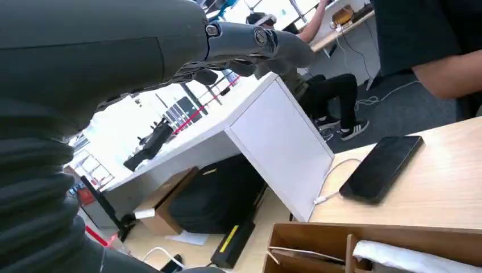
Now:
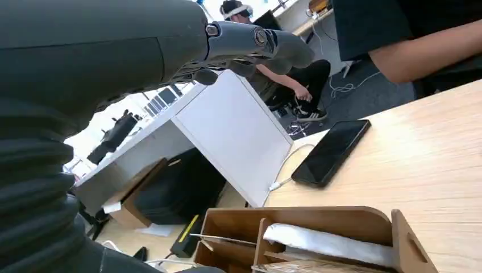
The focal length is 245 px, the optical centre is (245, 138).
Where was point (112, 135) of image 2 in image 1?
[151, 142]
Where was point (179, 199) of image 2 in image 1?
[219, 208]
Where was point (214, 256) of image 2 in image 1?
[280, 269]
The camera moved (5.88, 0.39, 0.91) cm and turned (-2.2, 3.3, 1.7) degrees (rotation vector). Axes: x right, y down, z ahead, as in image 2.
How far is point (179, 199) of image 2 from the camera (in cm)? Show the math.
Same point in image 1: (219, 208)
Lens distortion: small
Corrected for the turn = (219, 208) rotated by (2.2, -3.3, -1.7) degrees = (207, 199)
Parallax in x = 207 - 179 = 28 px
Pixels from centre = 207 - 245 = -38 px
Depth = (focal length * move right - pixels from centre * move ahead) / parallax = (245 * 5.88 - (-38) * 0.91) / 28 = (1440.6 - (-34.58)) / 28 = 1475.18 / 28 = 52.7 cm
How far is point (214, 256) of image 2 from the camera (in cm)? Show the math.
Same point in image 1: (280, 269)
Lens distortion: small
Corrected for the turn = (280, 269) rotated by (2.2, -3.3, -1.7) degrees = (269, 255)
Parallax in x = 269 - 214 = 55 px
Pixels from centre = 269 - 245 = 24 px
Depth = (focal length * move right - pixels from centre * move ahead) / parallax = (245 * 5.88 - 24 * 0.91) / 55 = (1440.6 - 21.84) / 55 = 1418.76 / 55 = 25.8 cm
